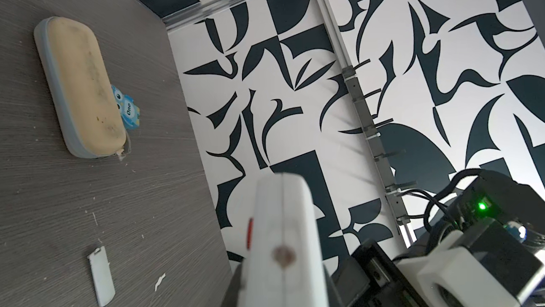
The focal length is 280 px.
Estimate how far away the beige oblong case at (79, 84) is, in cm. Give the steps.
Actual size: about 17.6 cm
Opposite edges: (58, 17), (101, 156)
Size in the image = sqrt((101 - 58)^2 + (156 - 17)^2) = 145 px
Distance = focal length * actual size / size in the image = 280 * 17.6 / 145 = 34.0 cm
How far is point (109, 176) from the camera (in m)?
0.413
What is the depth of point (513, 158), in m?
0.708
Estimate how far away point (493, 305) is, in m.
0.127
